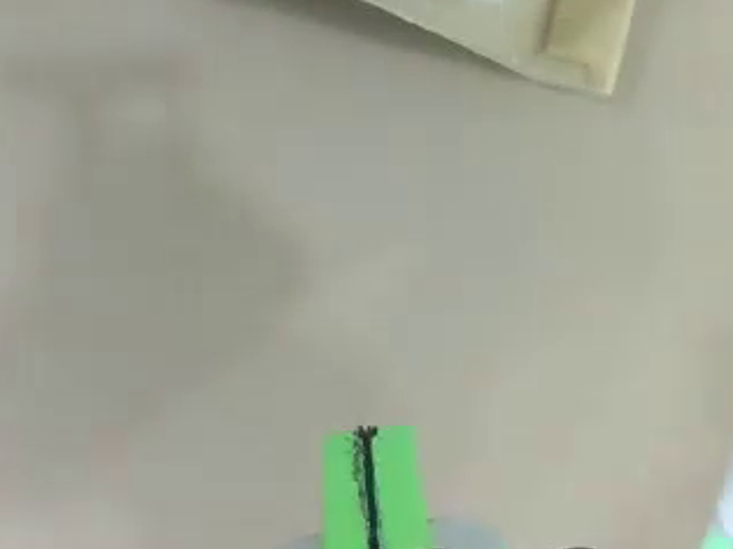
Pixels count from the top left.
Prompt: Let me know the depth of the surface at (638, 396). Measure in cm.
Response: ~48.3 cm

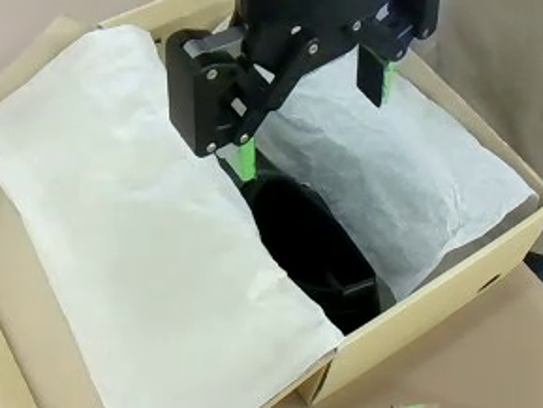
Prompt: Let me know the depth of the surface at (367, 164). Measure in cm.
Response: ~46.2 cm

